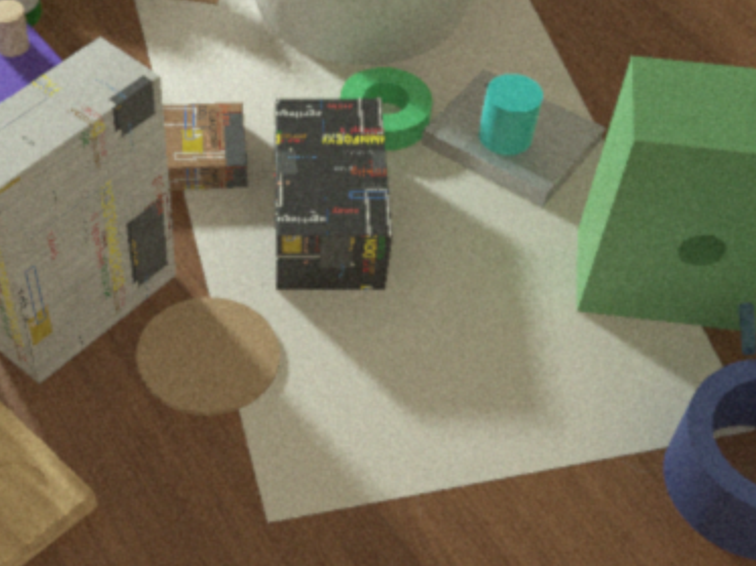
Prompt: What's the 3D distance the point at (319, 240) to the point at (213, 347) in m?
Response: 0.091

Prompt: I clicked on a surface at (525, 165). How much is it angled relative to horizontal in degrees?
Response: 1

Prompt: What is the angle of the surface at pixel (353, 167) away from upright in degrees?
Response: 90

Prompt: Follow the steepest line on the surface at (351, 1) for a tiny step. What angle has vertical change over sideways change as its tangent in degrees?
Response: 86

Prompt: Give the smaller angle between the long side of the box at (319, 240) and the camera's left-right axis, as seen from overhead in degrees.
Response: 87

